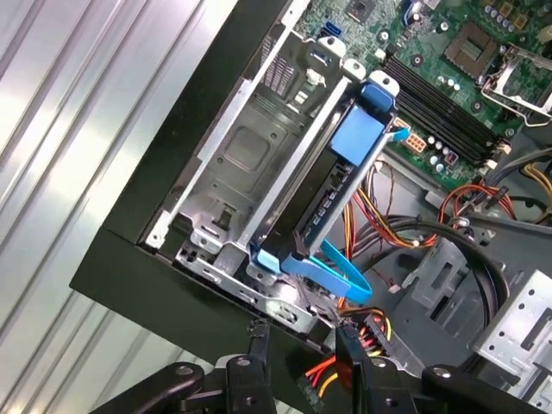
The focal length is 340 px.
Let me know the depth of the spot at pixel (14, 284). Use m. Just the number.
0.336
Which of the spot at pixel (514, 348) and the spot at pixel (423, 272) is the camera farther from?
spot at pixel (423, 272)
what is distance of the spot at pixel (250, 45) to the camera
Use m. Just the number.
0.160
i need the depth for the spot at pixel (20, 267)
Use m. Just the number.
0.335
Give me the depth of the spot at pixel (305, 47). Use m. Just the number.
0.186
